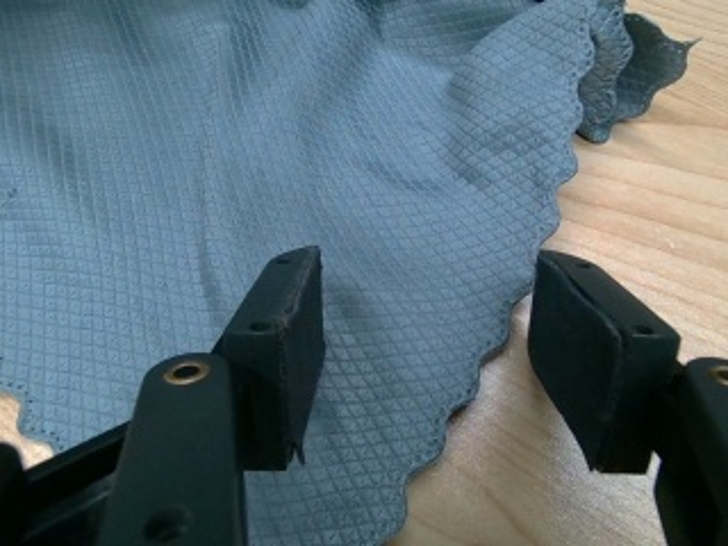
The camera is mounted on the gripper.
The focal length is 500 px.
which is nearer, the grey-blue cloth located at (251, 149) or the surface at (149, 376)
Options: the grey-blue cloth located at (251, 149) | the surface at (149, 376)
the surface at (149, 376)
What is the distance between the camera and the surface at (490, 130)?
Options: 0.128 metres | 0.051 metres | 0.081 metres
0.128 metres
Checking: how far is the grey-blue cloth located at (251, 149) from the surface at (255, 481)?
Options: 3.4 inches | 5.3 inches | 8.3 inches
3.4 inches
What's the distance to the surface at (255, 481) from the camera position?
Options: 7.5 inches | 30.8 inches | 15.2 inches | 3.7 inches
3.7 inches
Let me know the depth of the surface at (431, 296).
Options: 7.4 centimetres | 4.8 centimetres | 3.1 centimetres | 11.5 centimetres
11.5 centimetres
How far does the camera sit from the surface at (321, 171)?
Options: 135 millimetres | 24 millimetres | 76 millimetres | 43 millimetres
135 millimetres
